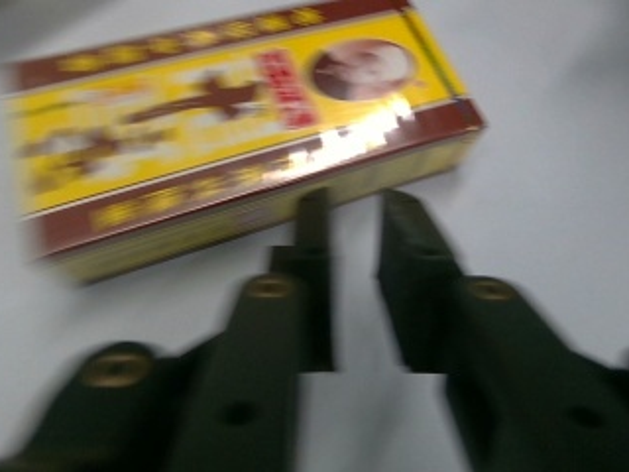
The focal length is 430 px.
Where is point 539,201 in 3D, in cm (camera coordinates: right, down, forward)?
(7.5, -1.2, 14.0)

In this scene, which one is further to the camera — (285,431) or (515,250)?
(515,250)

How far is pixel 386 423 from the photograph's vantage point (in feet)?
0.360

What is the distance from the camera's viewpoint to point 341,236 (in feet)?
0.422

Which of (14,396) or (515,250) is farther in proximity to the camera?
(515,250)

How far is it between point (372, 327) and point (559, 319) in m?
0.057

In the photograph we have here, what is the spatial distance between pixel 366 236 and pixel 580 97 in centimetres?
10.5

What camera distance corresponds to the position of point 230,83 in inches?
4.50

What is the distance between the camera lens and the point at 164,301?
0.384 feet

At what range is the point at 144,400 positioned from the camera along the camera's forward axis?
5.7cm

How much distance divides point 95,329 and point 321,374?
6.1 cm

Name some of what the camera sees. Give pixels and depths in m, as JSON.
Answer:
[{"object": "yellow box", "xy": [232, 118], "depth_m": 0.110}]

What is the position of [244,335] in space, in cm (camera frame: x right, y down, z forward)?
(-1.0, 1.5, 6.3)

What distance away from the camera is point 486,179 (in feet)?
0.462

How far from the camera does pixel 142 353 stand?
0.064 m

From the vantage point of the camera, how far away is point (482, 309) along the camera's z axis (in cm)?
6.8

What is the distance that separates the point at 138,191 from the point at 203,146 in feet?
0.062
